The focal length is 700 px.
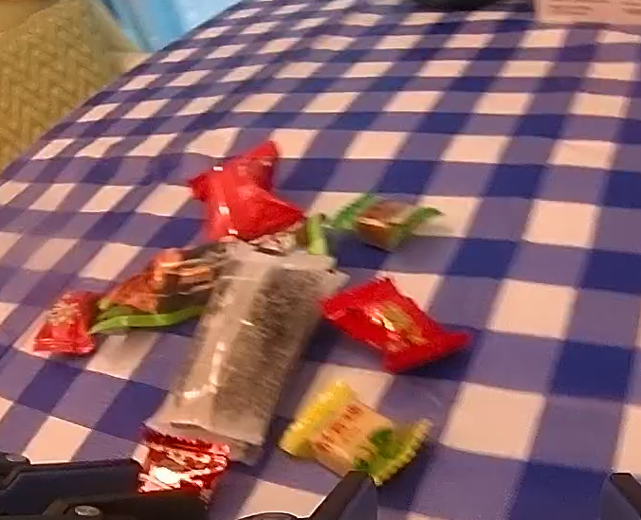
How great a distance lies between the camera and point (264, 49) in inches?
22.62

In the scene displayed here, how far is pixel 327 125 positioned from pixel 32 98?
3.082 feet

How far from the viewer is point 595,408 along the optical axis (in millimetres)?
213

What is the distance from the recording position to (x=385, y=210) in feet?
1.03

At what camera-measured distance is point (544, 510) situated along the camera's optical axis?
19.1 cm

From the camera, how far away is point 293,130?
1.395 ft

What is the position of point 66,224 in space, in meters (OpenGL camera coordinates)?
(-0.158, 0.023, -0.420)

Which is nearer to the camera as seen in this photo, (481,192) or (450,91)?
(481,192)

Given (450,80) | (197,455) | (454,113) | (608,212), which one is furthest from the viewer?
(450,80)

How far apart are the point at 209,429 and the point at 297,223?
0.11 m

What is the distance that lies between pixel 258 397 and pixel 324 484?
38 mm

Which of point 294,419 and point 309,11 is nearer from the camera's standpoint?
point 294,419

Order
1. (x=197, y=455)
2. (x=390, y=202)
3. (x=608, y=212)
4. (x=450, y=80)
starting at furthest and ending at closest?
(x=450, y=80)
(x=390, y=202)
(x=608, y=212)
(x=197, y=455)

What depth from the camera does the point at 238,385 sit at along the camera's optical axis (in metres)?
0.24

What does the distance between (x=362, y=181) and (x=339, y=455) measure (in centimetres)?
17.5

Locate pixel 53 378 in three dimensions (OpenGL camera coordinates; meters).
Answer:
(-0.124, -0.050, -0.307)

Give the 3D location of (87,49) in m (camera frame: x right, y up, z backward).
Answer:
(-0.449, 0.391, -1.248)

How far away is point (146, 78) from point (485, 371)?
0.47 meters

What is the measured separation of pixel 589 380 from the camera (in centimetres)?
22.4

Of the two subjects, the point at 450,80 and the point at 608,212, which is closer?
the point at 608,212

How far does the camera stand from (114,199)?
42.8 centimetres

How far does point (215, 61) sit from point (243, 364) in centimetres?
40.4

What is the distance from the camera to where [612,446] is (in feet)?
0.66
